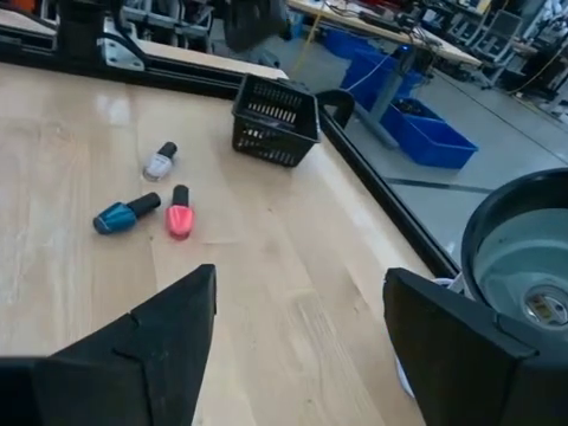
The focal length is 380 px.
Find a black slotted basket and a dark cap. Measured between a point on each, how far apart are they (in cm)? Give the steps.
Black slotted basket: at (275, 110), depth: about 58.6 cm
Dark cap: at (146, 202), depth: about 33.8 cm
Gap across the image: about 19.5 cm
Depth gap = 58.6 - 33.8 = 24.8 cm
Straight-line distance = sqrt(gap across the image^2 + depth gap^2) = sqrt(19.5^2 + 24.8^2) = 31.5 cm
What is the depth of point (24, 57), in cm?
47.3
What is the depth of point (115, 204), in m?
0.346
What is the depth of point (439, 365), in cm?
7.7
